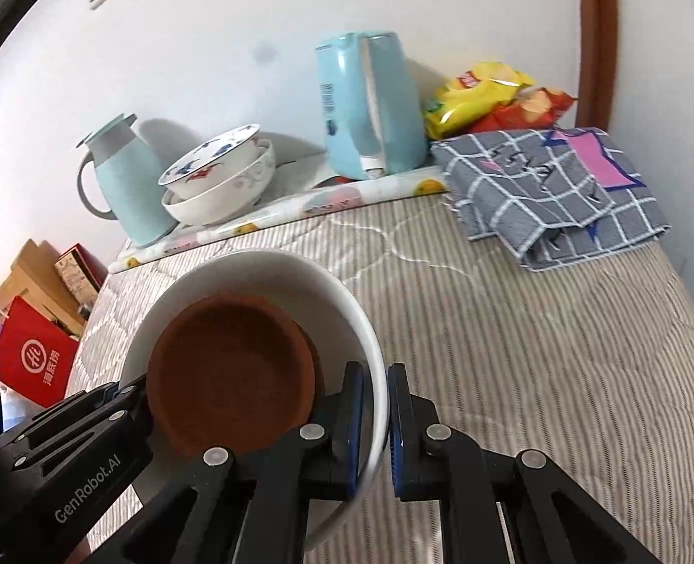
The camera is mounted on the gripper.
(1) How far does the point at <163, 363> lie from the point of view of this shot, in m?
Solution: 0.11 m
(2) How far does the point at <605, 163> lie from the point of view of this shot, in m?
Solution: 0.26 m
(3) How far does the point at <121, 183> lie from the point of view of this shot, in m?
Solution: 0.40 m
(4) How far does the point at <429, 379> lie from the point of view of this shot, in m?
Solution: 0.23 m
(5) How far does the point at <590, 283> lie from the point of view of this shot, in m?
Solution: 0.24 m
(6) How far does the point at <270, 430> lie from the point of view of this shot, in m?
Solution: 0.11 m
